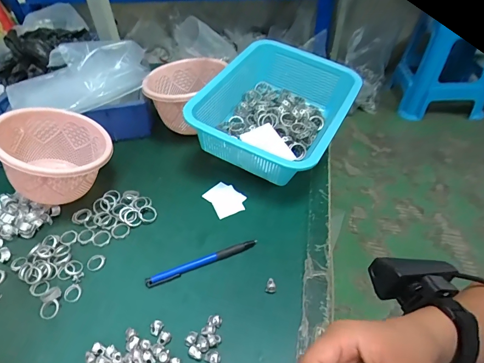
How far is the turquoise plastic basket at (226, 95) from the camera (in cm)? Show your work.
Opposite edges: (196, 93), (322, 157)
Physical size across the line of sight ≈ 22.3 cm
Size in pixels = √((322 − 196)² + (157 − 93)²) = 141 px
Focal length ≈ 330 px
Distance from the camera = focal length × physical size ÷ size in pixels = 330 × 22.3 ÷ 141 = 52.2 cm
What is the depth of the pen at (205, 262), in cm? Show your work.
Opposite edges: (145, 284), (257, 241)
Physical size across the line of sight ≈ 14.3 cm
Size in pixels = √((257 − 145)² + (284 − 241)²) = 120 px
Distance from the camera = focal length × physical size ÷ size in pixels = 330 × 14.3 ÷ 120 = 39.3 cm
